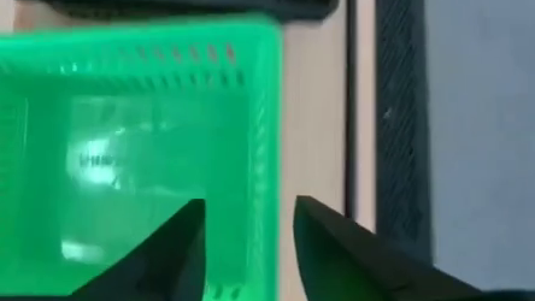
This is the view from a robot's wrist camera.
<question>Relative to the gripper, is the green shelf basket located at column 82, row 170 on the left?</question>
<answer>Yes.</answer>
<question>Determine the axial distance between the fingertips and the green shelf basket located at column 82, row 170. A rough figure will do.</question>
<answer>About 5 inches, forward only.</answer>
